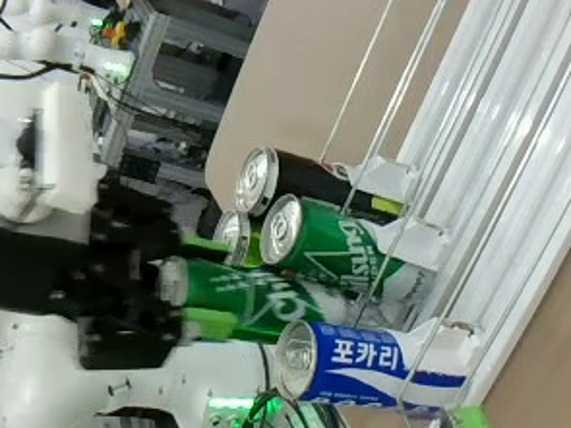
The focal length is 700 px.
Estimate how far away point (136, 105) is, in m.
2.491
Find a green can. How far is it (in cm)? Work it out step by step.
Pixel: (322, 244)
Edge pixels: (331, 285), (359, 219)
Apparent size = sqrt((359 - 331)^2 + (285 - 219)^2) = 72 px
Actual size ≈ 5.2 cm
Distance = focal length * actual size / apparent size = 700 * 5.2 / 72 = 50.6 cm
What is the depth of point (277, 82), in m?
0.915
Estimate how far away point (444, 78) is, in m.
0.587
